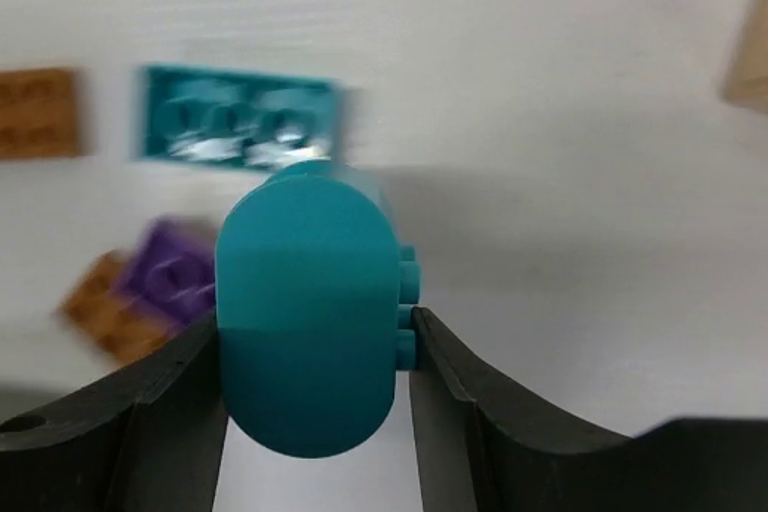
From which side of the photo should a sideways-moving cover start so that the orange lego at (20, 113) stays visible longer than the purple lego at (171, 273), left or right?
right

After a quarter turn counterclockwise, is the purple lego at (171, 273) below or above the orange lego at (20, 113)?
above

